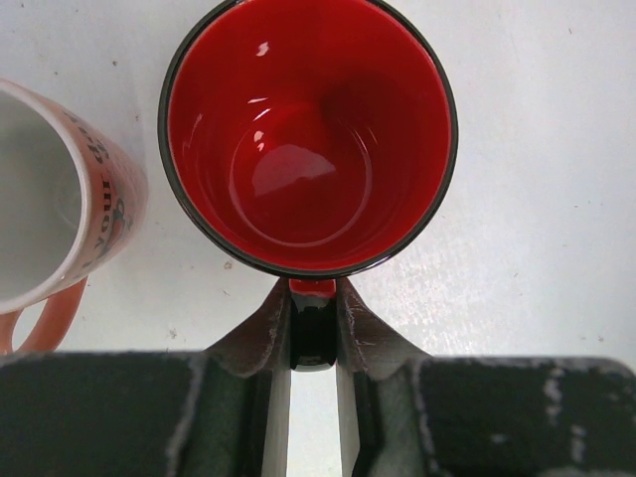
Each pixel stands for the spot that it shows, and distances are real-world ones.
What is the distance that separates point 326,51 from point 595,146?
17.7 centimetres

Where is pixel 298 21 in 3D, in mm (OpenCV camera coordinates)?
(-7, -70, 122)

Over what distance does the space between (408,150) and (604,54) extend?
0.539ft

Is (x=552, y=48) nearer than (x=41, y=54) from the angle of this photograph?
No

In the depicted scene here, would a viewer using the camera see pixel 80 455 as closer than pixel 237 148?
Yes

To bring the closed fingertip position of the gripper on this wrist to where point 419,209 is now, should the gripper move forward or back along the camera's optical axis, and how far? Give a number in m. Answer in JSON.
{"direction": "back", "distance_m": 0.030}

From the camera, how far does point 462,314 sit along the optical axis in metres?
0.221

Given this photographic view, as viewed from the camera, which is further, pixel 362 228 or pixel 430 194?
pixel 362 228

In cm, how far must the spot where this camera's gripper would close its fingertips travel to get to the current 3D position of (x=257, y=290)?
6.6

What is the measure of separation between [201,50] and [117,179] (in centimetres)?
5.3

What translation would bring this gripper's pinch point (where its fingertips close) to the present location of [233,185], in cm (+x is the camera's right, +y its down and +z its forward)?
(-3.6, -4.2, 1.6)

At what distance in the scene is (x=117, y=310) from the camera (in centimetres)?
20.0

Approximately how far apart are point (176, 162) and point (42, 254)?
0.097 metres

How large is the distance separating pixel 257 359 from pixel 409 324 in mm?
157

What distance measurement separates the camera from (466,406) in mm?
32

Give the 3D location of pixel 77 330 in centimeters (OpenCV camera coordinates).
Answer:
(-12.6, 4.6, 19.8)

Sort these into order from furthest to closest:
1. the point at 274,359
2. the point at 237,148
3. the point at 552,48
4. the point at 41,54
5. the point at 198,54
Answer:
the point at 552,48 > the point at 41,54 > the point at 237,148 > the point at 198,54 > the point at 274,359

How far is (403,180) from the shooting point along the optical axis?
5.55 inches

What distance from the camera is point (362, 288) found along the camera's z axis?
213mm

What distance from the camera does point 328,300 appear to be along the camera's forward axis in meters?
0.123

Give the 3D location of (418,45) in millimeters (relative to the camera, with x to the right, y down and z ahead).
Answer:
(29, -59, 117)

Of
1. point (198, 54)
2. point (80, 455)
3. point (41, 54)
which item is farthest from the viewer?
point (41, 54)

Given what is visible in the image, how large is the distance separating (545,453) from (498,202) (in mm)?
207

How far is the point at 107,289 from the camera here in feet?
0.651

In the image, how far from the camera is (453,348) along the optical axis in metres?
0.222

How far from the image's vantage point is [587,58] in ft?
0.702

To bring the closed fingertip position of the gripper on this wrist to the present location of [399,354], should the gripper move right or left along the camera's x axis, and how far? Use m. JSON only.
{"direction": "right", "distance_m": 0.017}
